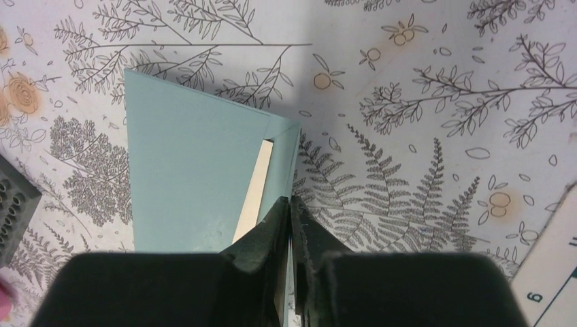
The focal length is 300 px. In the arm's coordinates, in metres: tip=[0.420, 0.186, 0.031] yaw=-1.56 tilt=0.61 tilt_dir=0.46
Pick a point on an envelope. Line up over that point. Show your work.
Envelope: pixel (197, 134)
Where the gripper would land: (303, 183)
Error right in the picture ≈ -0.063 m
Error up in the picture ≈ 0.028 m
Picture right, in the arm's axes = (cos(yaw), sin(yaw)) = (cos(-1.56), sin(-1.56)) = (0.011, -1.000)
Picture up, in the arm's axes = (-sin(yaw), cos(yaw)) = (1.000, 0.011)
Move = error right * picture right + error up * picture up = -0.063 * (0.011, -1.000) + 0.028 * (1.000, 0.011) = (0.027, 0.063) m
Goal = tip + move = (0.420, 0.186) + (0.027, 0.063) = (0.447, 0.249) m
Length of the move = sqrt(0.027^2 + 0.063^2) = 0.069 m
Lined up before moving (within 0.02 m)? 0.069 >= 0.02, so no
